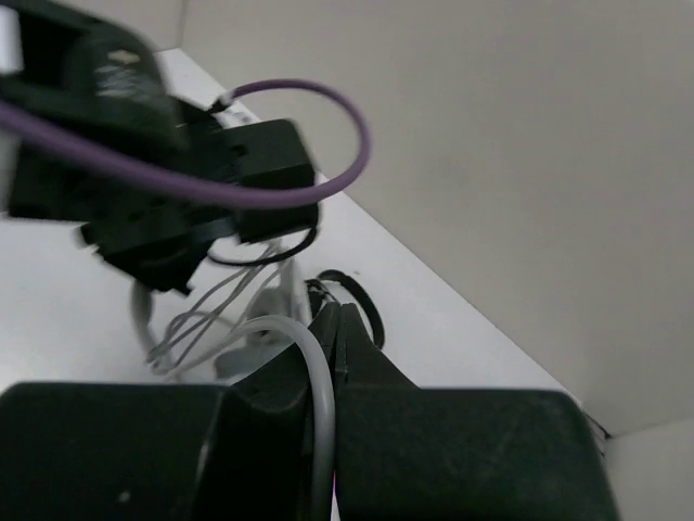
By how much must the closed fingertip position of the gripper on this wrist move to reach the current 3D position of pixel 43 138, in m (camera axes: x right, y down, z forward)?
(-0.095, -0.057, -0.014)

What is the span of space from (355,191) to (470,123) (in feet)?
0.88

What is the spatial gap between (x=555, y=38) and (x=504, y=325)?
1.686 ft

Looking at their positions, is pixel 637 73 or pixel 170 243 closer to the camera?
pixel 170 243

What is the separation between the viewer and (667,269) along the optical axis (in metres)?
0.64

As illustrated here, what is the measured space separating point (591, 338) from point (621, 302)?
0.10 m

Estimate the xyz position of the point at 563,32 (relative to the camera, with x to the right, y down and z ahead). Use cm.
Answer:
(26.7, -29.1, 54.4)

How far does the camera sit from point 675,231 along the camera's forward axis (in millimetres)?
606

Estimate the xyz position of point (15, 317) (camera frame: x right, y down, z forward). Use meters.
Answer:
(-0.379, 0.067, 0.468)

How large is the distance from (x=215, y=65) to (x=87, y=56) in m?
0.78

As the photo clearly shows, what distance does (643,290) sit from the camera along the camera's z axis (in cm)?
67.3

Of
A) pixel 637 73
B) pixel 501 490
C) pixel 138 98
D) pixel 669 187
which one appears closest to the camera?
pixel 501 490

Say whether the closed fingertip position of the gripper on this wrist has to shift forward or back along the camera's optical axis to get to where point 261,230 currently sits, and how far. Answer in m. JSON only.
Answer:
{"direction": "forward", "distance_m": 0.105}

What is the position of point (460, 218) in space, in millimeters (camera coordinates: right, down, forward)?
(186, -69, 764)

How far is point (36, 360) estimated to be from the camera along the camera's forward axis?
455 millimetres

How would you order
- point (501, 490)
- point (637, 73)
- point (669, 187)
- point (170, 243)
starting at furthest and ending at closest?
point (669, 187) > point (637, 73) > point (170, 243) > point (501, 490)

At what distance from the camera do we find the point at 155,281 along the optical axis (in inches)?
12.89

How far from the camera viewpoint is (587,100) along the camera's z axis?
0.57 metres

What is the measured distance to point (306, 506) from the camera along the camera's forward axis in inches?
2.93

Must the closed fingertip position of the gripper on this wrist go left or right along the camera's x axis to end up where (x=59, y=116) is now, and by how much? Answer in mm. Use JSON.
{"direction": "left", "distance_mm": 91}

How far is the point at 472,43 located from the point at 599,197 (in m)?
0.29

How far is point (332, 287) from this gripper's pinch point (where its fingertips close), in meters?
0.56

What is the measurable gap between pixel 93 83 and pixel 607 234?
700mm

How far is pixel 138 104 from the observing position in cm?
15.7

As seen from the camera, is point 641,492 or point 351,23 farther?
point 641,492

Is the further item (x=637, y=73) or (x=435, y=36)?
(x=435, y=36)

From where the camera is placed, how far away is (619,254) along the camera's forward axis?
661 mm
